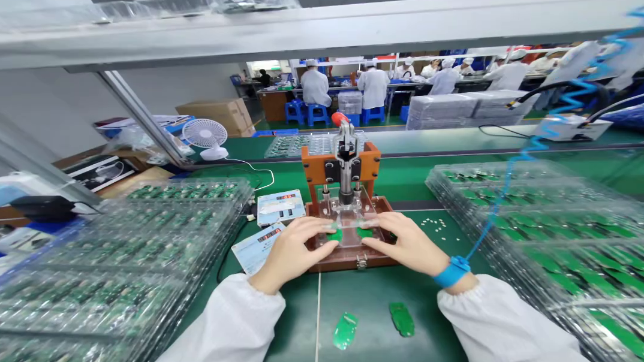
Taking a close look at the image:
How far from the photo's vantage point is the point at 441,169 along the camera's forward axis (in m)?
0.532

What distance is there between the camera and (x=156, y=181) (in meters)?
0.602

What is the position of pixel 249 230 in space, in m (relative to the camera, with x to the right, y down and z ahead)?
(-0.182, 0.163, 0.495)

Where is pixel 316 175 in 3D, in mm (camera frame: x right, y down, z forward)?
(-8, -14, 307)

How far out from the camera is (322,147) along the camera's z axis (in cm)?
92.4

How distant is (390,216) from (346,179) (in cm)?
14.5

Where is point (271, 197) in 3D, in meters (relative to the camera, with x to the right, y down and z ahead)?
(-0.141, 0.060, 0.533)

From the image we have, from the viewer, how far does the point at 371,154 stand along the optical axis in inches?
11.43

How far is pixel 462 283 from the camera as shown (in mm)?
267

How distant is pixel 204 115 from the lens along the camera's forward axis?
69.55 inches

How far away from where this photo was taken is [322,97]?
304.9 centimetres

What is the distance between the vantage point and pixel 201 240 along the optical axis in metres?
0.410

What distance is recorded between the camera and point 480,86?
2.743 m
